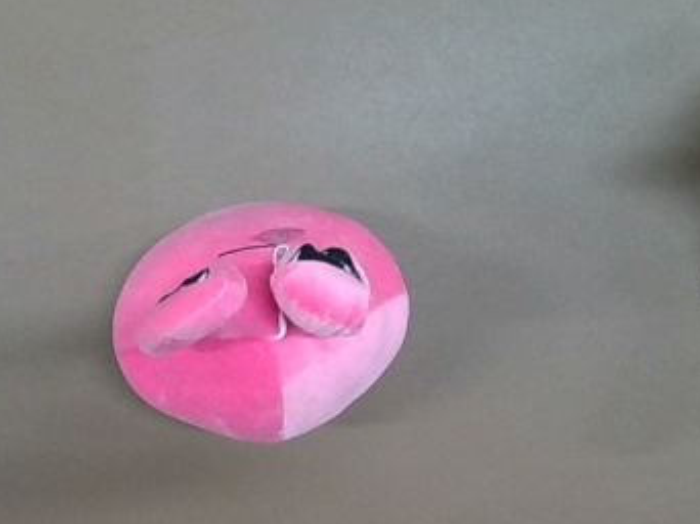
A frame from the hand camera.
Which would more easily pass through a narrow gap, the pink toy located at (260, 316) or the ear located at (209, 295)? the ear
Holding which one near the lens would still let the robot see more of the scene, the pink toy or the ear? the ear
